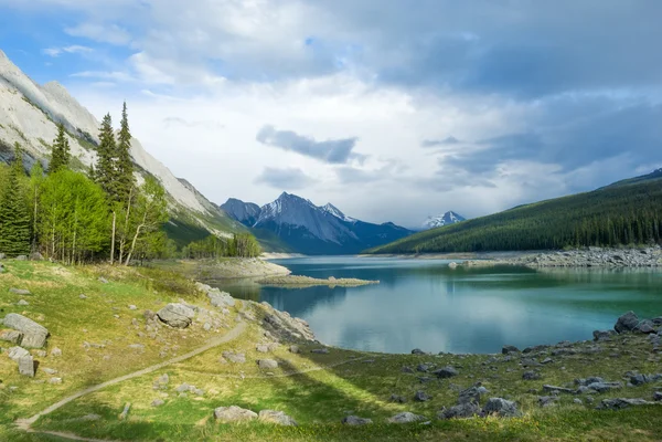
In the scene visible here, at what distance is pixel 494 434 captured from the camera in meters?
13.0

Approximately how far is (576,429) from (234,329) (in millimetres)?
30913

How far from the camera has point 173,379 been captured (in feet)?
78.2

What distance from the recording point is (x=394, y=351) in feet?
157

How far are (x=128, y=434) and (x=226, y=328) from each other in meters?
22.1

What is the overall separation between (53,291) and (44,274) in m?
4.25

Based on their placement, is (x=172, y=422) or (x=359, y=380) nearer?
(x=172, y=422)

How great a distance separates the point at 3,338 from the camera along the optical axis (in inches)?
890

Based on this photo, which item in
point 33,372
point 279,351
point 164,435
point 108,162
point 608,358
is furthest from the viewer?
point 108,162

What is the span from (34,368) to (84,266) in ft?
104

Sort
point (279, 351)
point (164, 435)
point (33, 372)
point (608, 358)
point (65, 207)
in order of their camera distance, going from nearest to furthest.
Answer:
point (164, 435), point (33, 372), point (608, 358), point (279, 351), point (65, 207)

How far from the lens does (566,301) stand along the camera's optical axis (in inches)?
3120

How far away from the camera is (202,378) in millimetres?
24797

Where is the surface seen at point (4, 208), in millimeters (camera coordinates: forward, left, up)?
(61469, 50391, 1961)

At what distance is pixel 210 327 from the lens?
36500mm

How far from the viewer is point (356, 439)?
14219 mm

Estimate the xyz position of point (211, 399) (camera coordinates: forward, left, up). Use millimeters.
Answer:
(21719, 6537, -9731)

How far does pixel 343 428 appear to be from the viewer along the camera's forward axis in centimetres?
1555

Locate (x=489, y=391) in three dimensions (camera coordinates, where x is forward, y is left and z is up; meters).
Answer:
(20.53, -8.17, -8.80)

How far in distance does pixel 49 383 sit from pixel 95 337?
6.93 m

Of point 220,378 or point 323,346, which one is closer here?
point 220,378

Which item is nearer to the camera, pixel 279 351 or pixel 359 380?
pixel 359 380

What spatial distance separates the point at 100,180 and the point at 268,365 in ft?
195
